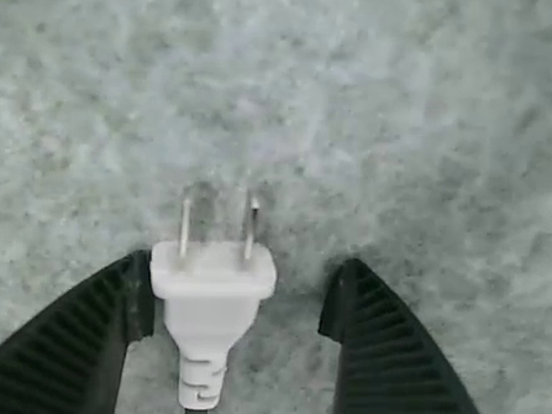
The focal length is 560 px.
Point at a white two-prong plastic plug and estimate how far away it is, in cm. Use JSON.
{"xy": [214, 274], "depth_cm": 10.7}
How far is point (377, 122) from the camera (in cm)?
10.6
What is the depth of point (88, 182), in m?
0.109
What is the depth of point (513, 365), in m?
0.135
